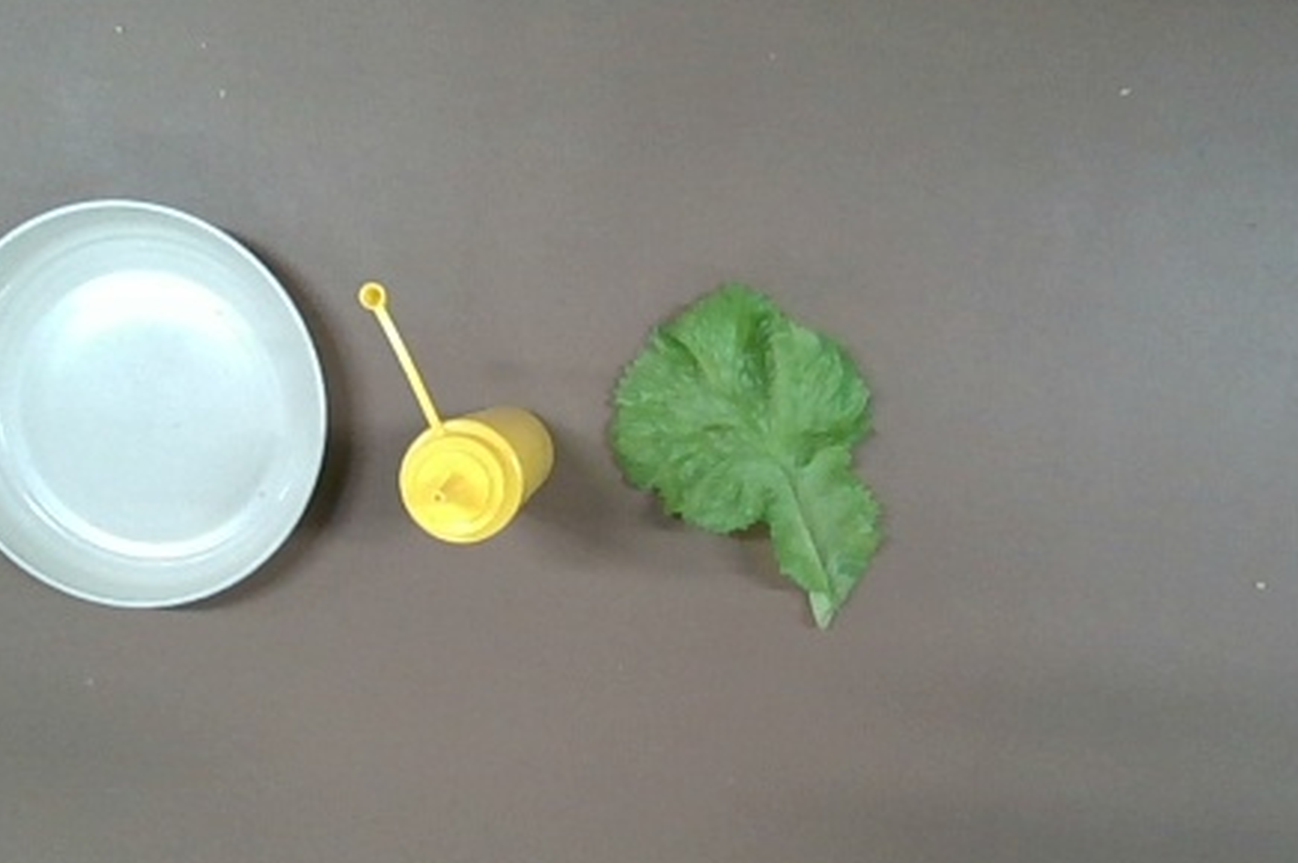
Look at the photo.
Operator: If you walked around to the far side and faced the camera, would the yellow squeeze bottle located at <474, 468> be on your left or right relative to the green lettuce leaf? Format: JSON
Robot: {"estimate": "right"}
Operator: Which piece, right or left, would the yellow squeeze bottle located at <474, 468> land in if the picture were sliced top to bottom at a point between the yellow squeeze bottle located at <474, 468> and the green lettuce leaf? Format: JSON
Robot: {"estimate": "left"}
